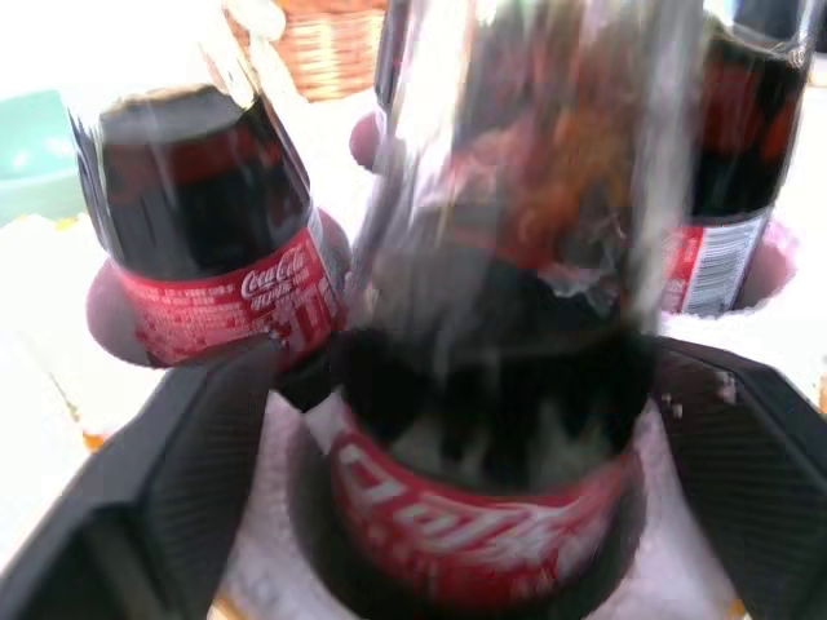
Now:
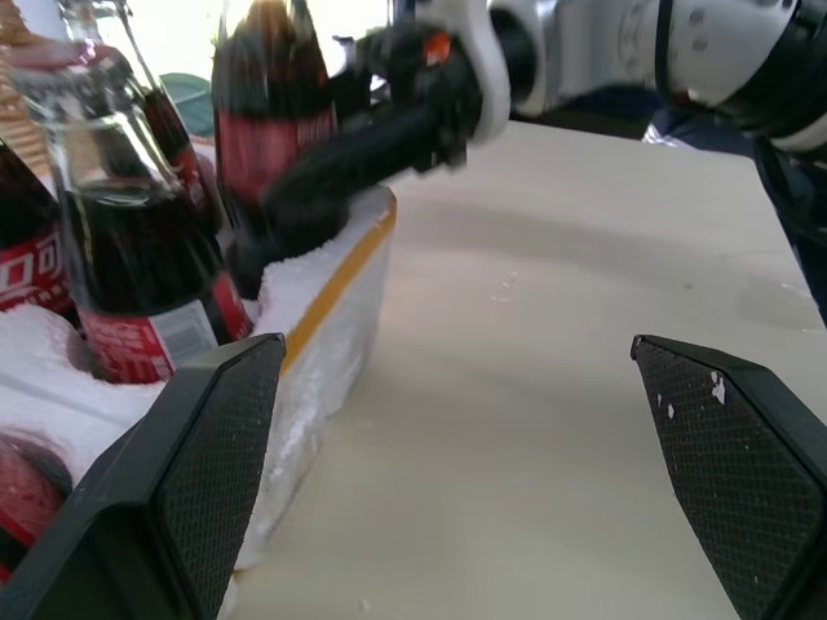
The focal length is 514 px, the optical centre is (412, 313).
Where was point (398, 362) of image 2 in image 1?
hidden
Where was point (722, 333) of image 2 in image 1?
out of view
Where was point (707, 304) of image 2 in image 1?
out of view
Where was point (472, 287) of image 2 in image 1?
out of view
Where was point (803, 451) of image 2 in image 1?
on the gripper
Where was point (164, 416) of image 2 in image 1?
on the gripper
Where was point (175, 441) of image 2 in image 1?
on the gripper
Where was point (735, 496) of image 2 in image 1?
on the gripper
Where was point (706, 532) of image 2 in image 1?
on the gripper
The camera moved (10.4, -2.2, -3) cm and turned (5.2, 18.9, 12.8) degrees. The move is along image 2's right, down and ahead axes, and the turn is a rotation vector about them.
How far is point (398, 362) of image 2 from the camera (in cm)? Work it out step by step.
Same point in image 1: hidden, so can't triangulate
Estimated depth ≈ 30.0 cm
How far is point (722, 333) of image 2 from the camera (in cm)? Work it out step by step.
Same point in image 1: out of view, so can't triangulate
Estimated depth ≈ 33.4 cm
